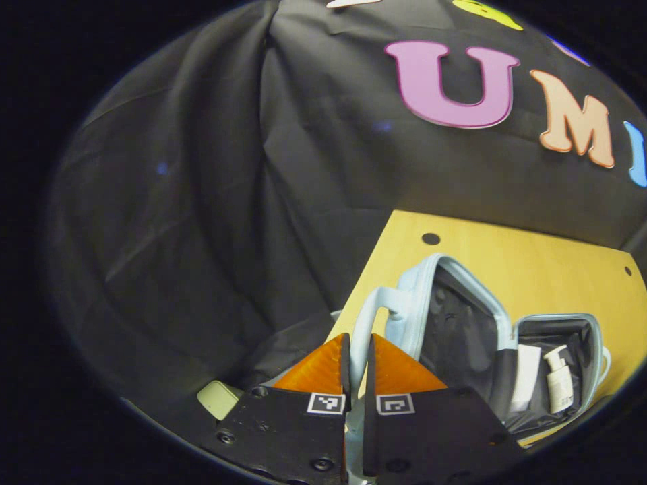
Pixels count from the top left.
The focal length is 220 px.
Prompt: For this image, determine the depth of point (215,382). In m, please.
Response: about 0.616 m

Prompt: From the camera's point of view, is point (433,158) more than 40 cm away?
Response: yes

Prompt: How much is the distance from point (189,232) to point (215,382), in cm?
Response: about 68.2 cm

